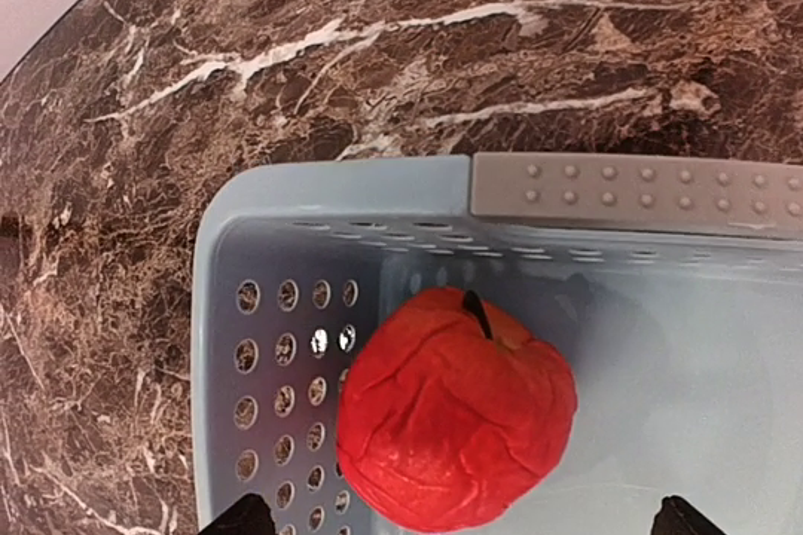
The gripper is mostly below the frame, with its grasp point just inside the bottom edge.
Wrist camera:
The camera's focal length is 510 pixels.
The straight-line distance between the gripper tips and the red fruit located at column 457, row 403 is 3 cm.
